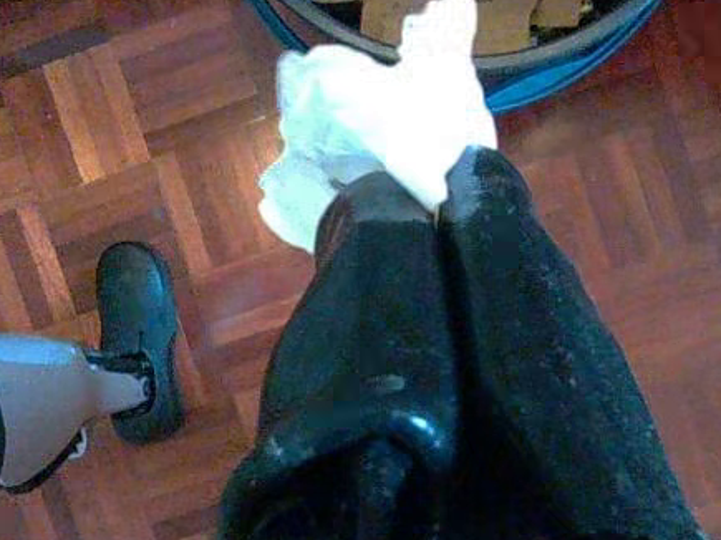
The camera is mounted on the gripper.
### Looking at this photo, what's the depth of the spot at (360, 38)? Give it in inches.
Approximately 14.6 inches.

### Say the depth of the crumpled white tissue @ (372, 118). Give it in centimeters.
Depth: 8.0 centimeters.

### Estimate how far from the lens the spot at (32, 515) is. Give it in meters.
Close to 0.726 meters.

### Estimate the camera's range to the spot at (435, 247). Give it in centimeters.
Depth: 6.8 centimeters.

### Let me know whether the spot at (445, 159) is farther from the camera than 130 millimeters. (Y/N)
N

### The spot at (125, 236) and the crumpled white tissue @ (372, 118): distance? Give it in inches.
Approximately 25.5 inches.

